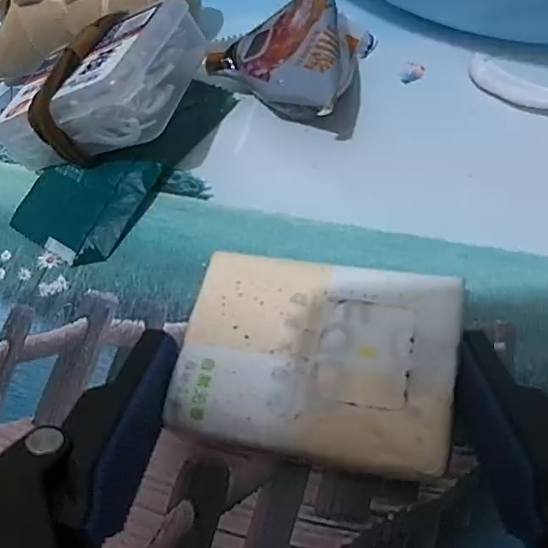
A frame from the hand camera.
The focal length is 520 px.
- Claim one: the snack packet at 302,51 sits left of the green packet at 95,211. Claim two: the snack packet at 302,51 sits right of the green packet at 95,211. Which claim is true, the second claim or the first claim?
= the second claim
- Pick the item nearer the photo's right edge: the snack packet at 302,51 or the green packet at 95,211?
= the snack packet
